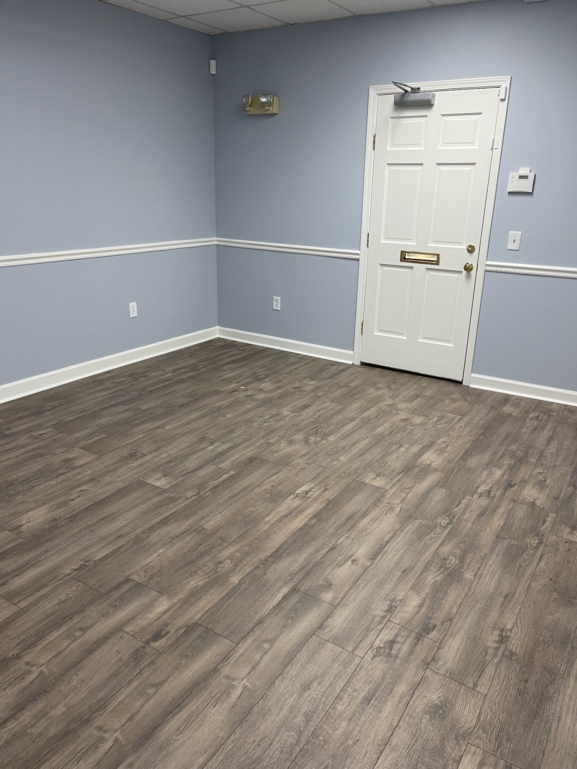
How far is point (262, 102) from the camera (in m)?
4.738
